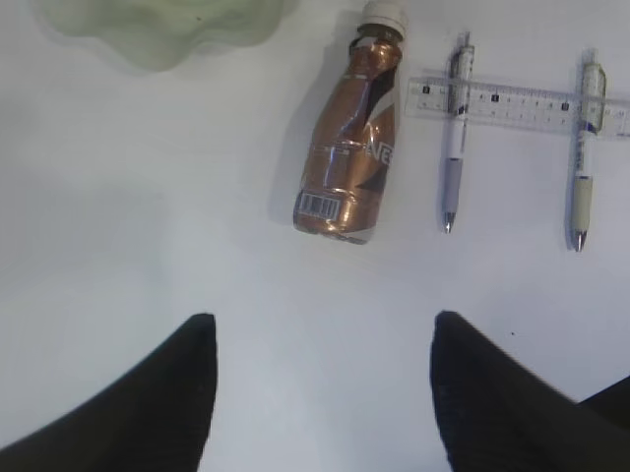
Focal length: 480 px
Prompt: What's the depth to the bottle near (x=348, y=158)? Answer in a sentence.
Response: Relative to the camera, the bottle near (x=348, y=158) sits at a depth of 312 millimeters.

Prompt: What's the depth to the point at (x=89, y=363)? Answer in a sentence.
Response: Relative to the camera, the point at (x=89, y=363) sits at a depth of 382 millimeters.

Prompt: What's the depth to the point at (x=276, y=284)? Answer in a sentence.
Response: Relative to the camera, the point at (x=276, y=284) sits at a depth of 373 millimeters.

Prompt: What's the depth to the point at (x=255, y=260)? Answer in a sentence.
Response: Relative to the camera, the point at (x=255, y=260) sits at a depth of 373 millimeters.

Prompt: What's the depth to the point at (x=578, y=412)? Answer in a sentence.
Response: Relative to the camera, the point at (x=578, y=412) sits at a depth of 77 millimeters.

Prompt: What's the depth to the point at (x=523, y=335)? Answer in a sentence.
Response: Relative to the camera, the point at (x=523, y=335) sits at a depth of 364 millimeters.

